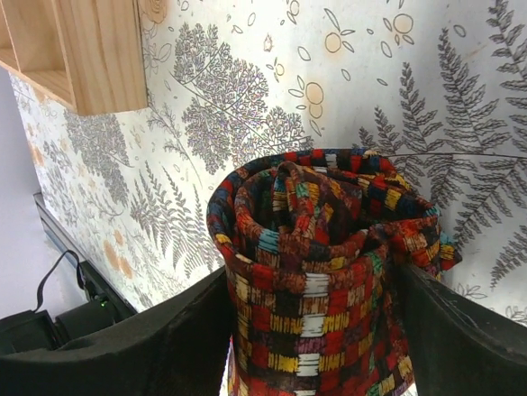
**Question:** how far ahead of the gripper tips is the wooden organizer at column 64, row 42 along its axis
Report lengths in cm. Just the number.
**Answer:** 15.0

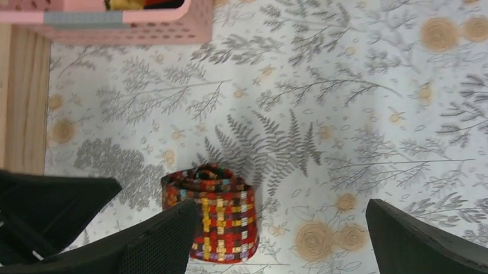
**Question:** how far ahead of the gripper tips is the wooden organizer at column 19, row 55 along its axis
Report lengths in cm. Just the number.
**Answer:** 23.2

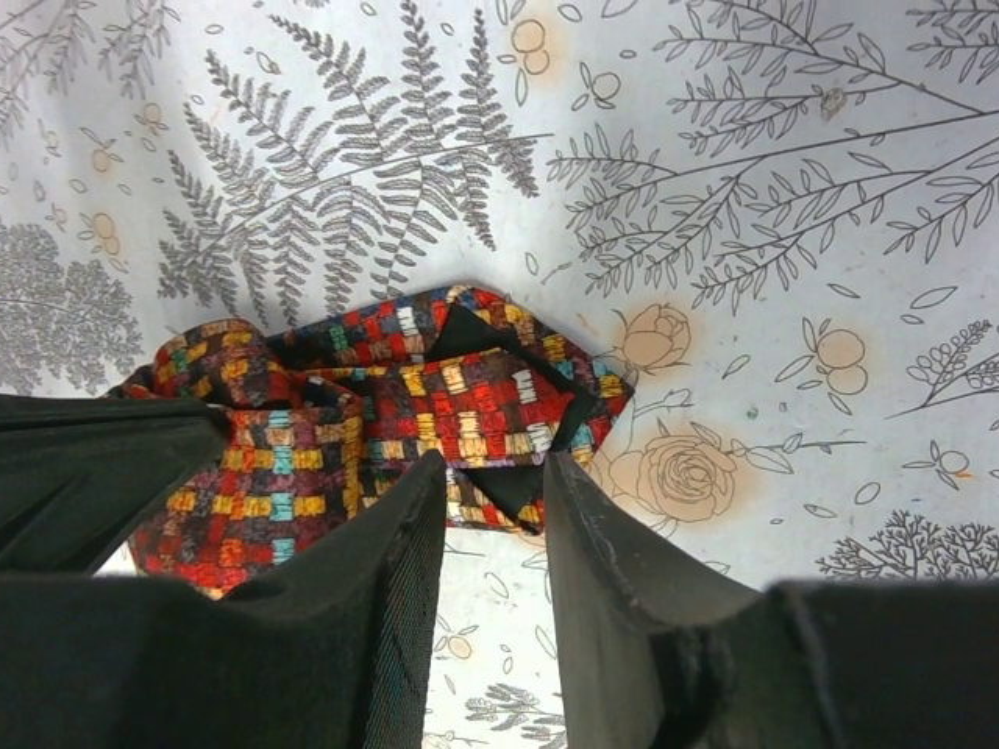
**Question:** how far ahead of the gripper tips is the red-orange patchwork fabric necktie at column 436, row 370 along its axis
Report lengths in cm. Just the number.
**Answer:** 4.3

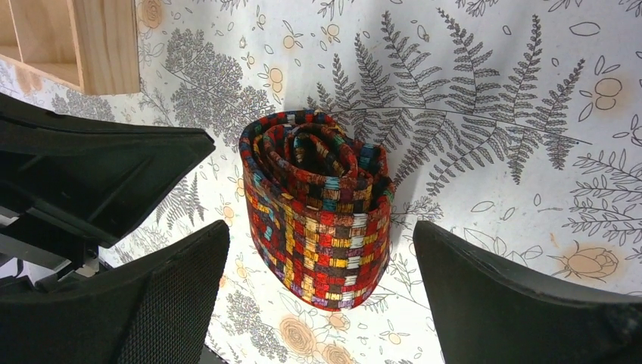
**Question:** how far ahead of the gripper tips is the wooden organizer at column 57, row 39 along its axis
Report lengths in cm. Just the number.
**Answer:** 24.7

